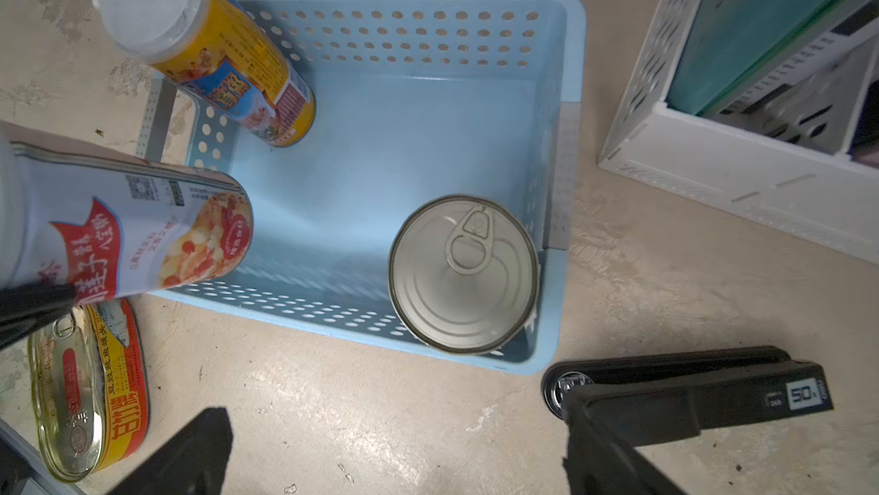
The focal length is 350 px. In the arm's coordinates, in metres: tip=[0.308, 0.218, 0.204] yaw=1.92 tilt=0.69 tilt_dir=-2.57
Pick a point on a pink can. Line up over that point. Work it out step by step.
Pink can: at (124, 235)
Spot straight below the gripper: (441, 353)
Offset right in the picture ≈ -0.121 m
Offset up in the picture ≈ 0.058 m
Picture right, in the arm's axes = (cos(yaw), sin(yaw)) = (cos(1.92), sin(1.92)) = (-0.342, 0.940)
Picture up, in the arm's axes = (-sin(yaw), cos(yaw)) = (-0.940, -0.342)
Move = offset right · picture right + offset up · picture up = -0.121 · (-0.342, 0.940) + 0.058 · (-0.940, -0.342) = (-0.013, -0.134) m
Goal = tip + move = (0.308, 0.218) + (-0.013, -0.134) = (0.295, 0.084) m
Distance to move = √((-0.013)² + (-0.134)²) = 0.135 m
Already lined up (within 0.02 m)? 0.135 ≥ 0.02, so no
